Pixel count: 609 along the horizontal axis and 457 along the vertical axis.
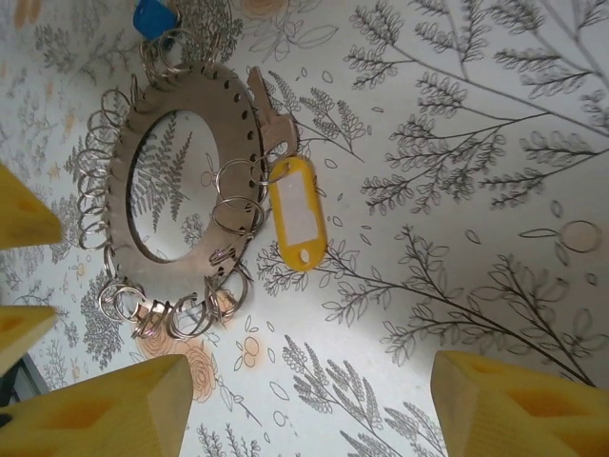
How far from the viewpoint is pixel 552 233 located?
10.5 cm

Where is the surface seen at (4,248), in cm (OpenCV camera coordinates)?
(-11.7, 0.8, 14.2)

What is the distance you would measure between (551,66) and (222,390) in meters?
0.182

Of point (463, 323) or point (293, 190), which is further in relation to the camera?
point (293, 190)

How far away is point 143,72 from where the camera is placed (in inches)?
9.34

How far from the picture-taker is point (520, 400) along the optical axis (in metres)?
0.070

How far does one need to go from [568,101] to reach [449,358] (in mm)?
82

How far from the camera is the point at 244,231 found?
171 mm

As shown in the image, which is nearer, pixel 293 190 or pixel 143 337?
pixel 293 190

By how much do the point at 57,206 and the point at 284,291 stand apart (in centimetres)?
24.1

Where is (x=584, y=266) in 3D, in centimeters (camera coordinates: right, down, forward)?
(7.6, 1.0, 10.1)

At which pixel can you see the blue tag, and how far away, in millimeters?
(153, 17), 221 millimeters

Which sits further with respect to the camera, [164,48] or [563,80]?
[164,48]

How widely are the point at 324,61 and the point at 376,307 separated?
10.3 centimetres

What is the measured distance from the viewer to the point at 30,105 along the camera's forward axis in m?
0.347

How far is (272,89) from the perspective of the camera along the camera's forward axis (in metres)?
0.172

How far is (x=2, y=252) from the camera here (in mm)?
363

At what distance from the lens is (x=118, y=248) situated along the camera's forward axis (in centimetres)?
23.3
